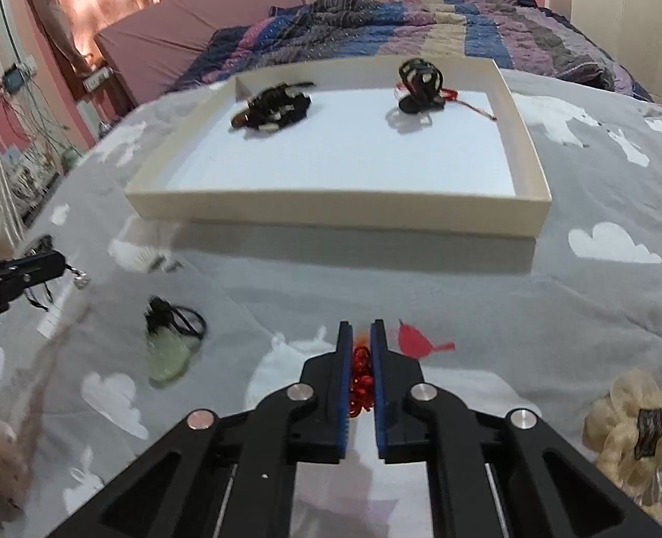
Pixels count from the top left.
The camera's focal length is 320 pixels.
Operator: i need the depth for the surface at column 601, row 149
Robot: approx. 20.5cm
Operator: Find the distance between the surface at column 273, row 404 and the camera.
Robot: approx. 6.9cm
Operator: Which sits closer to the camera, the surface at column 172, row 90 or the surface at column 228, row 401, in this frame?
Robot: the surface at column 228, row 401
Operator: distance camera the surface at column 634, row 170
Robot: approx. 18.2cm
Operator: Give me the depth of the surface at column 256, row 210.
Robot: approx. 21.7cm
Operator: the depth at the surface at column 313, row 110?
Robot: approx. 31.8cm
